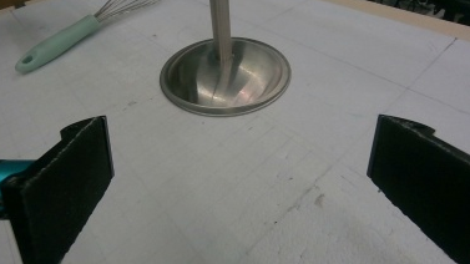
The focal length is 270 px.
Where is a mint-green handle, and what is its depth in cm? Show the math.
Pixel: (51, 47)
Edges: (17, 70), (95, 19)
Apparent size = sqrt((95 - 17)**2 + (70 - 19)**2) = 93 px
Real size ~ 12.5 cm
Depth = focal length * real size / apparent size = 270 * 12.5 / 93 = 36.3 cm
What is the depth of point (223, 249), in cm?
16.9
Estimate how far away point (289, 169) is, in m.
0.21
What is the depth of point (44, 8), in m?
0.51
